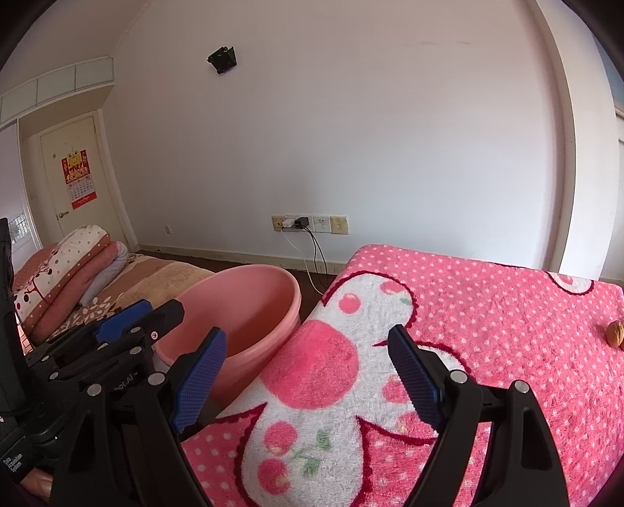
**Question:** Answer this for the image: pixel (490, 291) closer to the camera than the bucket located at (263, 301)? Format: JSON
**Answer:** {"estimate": true}

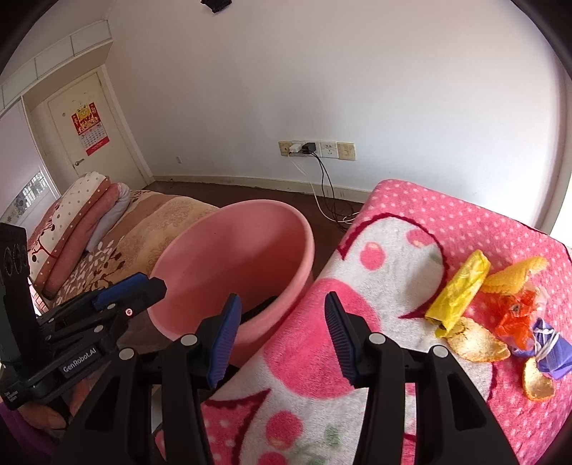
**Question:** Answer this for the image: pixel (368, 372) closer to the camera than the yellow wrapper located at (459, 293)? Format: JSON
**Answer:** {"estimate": true}

